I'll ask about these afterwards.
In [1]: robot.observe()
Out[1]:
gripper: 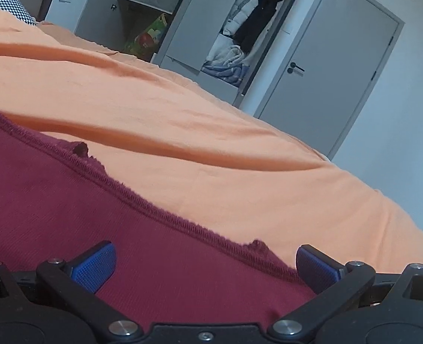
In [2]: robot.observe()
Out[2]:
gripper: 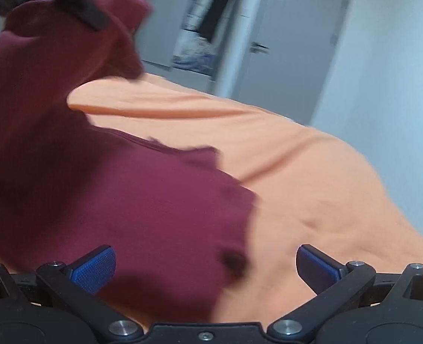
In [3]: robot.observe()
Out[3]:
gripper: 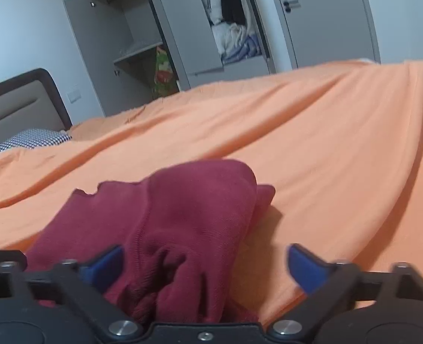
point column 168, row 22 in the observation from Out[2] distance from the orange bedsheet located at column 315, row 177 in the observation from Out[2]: 2.6m
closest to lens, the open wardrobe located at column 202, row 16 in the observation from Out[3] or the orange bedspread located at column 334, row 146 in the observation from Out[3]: the orange bedspread
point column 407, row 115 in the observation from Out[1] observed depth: 2.1m
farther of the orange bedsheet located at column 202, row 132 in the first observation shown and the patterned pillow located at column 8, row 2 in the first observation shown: the patterned pillow
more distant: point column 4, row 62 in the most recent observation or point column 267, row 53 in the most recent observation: point column 267, row 53 in the most recent observation
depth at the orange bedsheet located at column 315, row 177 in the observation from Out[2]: 0.5m
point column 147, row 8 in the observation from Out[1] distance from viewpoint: 2.6m
